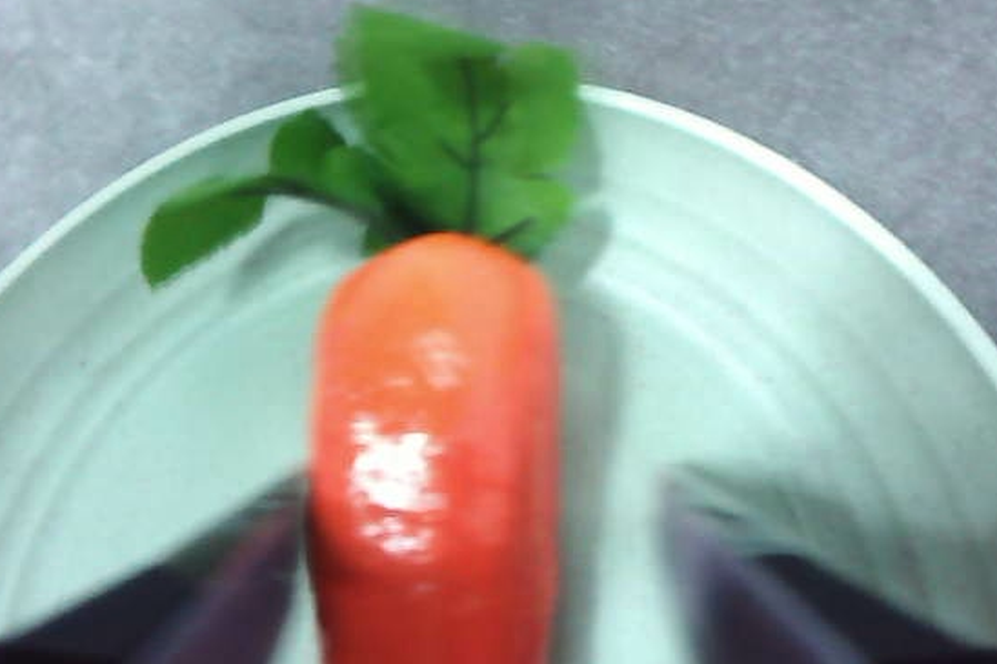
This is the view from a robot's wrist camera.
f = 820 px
> Which is closer to the gripper's jaws: the plate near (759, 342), or the carrot near (432, 492)?
the carrot
